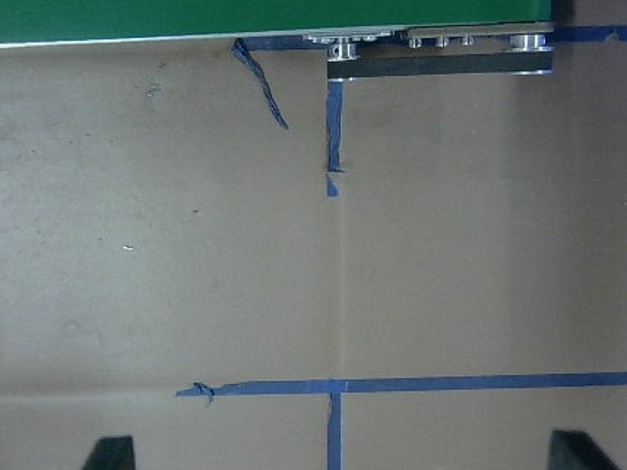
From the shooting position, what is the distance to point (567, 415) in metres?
0.504

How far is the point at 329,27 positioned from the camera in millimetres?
360

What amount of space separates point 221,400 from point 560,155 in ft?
0.948

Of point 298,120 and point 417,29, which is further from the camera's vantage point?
point 298,120

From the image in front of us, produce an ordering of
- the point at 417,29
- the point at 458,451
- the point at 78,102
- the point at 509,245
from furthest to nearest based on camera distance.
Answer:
the point at 458,451, the point at 509,245, the point at 78,102, the point at 417,29

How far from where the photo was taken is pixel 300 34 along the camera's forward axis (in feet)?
1.184

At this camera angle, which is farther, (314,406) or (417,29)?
(314,406)

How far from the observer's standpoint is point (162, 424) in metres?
0.493

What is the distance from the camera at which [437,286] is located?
18.72 inches

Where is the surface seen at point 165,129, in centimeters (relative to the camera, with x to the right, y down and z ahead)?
(-9.7, -7.0, 44.1)

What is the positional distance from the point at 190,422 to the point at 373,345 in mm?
143

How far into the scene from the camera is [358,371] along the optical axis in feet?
1.603

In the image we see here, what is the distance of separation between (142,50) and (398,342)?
0.263m

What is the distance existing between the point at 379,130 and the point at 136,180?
164 millimetres

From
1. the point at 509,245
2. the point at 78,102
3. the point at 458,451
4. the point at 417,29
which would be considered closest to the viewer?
the point at 417,29

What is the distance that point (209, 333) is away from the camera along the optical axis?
47.7 centimetres

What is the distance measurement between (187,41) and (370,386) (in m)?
0.269

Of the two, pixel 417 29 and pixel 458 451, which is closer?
pixel 417 29

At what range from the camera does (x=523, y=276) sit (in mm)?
476

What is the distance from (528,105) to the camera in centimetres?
44.7

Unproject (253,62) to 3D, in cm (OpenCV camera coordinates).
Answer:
(-3.9, -11.2, 43.2)

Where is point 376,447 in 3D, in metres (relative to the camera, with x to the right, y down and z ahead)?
(0.045, 0.154, 0.504)

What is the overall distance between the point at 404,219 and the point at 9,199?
0.265 meters
